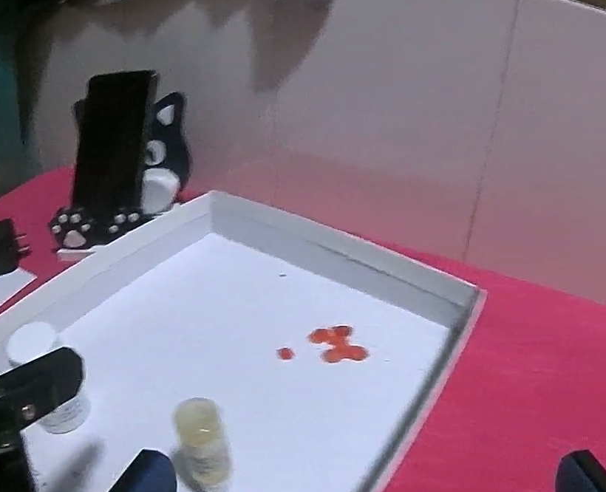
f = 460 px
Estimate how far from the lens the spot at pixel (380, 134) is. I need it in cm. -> 38.1 cm
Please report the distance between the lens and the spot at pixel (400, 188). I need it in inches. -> 15.5 in
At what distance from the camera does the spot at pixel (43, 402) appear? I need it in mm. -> 122 mm
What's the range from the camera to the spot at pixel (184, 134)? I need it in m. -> 0.422 m
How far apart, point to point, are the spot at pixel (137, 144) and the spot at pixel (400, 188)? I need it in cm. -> 23.8 cm
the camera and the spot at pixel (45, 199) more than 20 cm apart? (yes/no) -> yes
